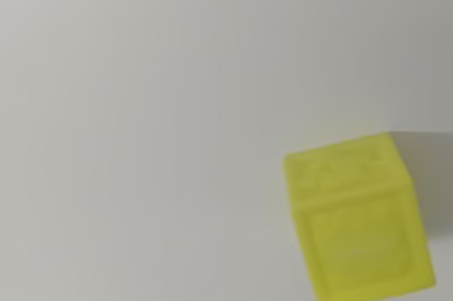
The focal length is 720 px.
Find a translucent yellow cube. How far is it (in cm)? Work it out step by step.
Location: (361, 235)
Endpoints: (340, 143), (376, 298)
Apparent size = sqrt((376 - 340)^2 + (298 - 143)^2) = 159 px
Real size: about 7.4 cm
Distance = focal length * real size / apparent size = 720 * 7.4 / 159 = 33.5 cm
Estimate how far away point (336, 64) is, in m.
0.347
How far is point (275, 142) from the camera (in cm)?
36.0
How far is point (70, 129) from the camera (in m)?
0.361
